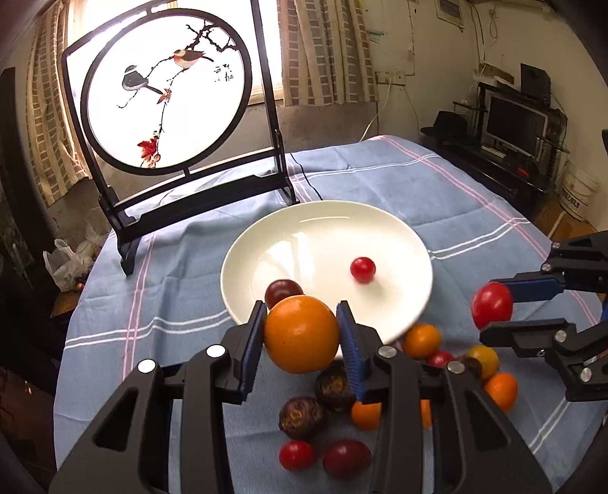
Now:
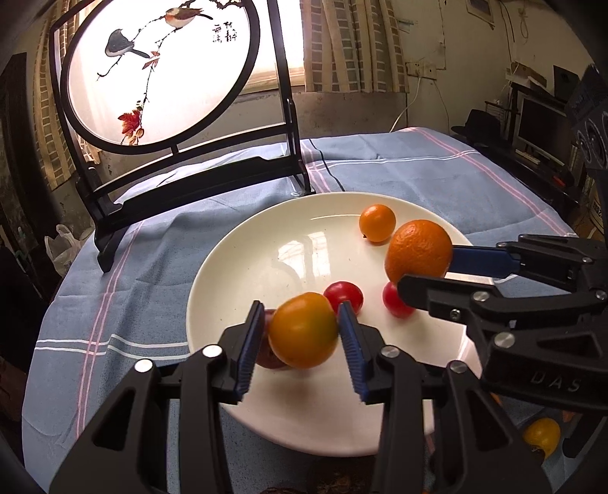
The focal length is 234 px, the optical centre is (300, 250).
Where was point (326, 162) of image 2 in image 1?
[306, 175]
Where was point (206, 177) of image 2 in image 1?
[211, 193]
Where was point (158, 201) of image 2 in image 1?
[170, 214]
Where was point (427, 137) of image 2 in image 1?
[392, 145]
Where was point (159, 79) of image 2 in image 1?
[172, 112]
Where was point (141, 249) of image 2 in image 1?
[162, 252]
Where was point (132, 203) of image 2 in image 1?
[147, 216]
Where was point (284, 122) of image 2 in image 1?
[273, 146]
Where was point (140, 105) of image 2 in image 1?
[156, 134]
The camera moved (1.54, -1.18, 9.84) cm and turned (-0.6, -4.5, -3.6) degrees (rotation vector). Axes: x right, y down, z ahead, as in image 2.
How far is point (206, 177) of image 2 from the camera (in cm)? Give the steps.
Match in image 1: (211, 193)
Lens distortion: too large to triangulate
Depth by eye ~ 31.4 cm
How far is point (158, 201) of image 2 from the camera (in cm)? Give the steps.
Match in image 1: (170, 214)
Lens distortion: too large to triangulate
Depth by eye ~ 31.1 cm
